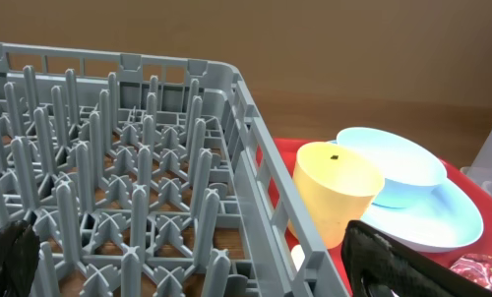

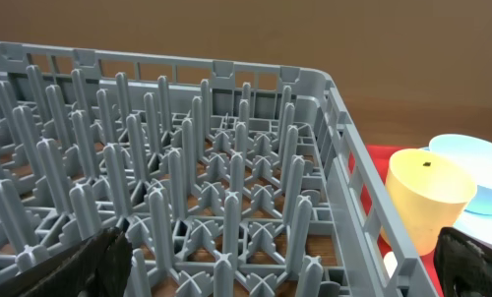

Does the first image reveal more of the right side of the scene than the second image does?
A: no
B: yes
B
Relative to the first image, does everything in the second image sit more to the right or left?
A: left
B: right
B
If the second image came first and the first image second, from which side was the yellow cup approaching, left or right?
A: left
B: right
B
